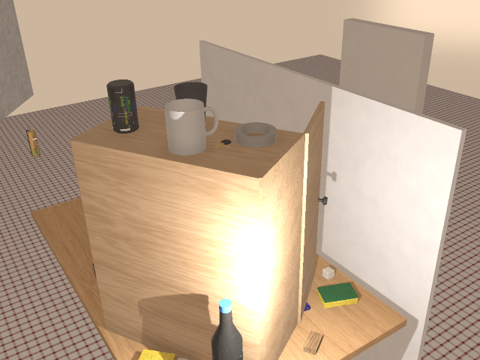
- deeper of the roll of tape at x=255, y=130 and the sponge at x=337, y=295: the sponge
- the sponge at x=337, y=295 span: 12cm
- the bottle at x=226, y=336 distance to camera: 119cm
